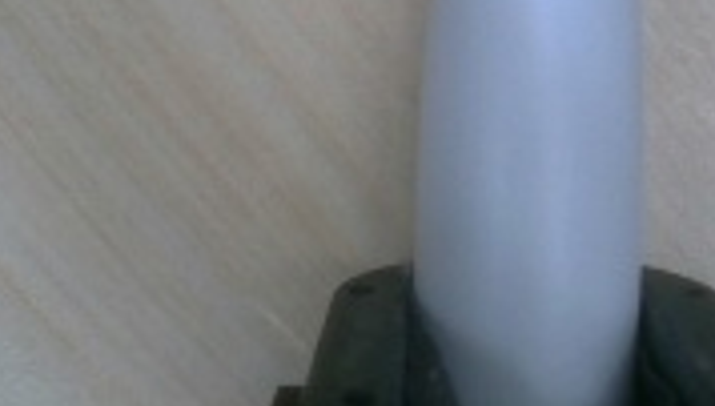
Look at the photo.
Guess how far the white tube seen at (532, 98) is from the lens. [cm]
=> 8.5
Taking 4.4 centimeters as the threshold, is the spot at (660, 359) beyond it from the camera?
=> Yes
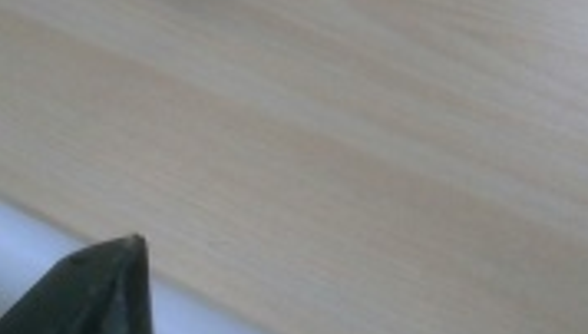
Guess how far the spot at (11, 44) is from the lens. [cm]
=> 26.2
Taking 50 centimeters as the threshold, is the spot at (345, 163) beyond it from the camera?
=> No
